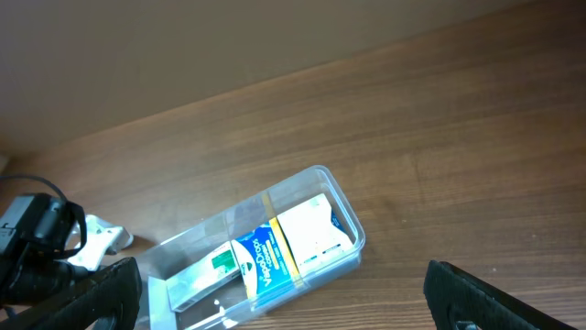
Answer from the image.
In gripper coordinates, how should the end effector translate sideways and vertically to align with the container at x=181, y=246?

17.0 cm left and 23.5 cm down.

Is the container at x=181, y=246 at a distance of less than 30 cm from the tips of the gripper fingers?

No.

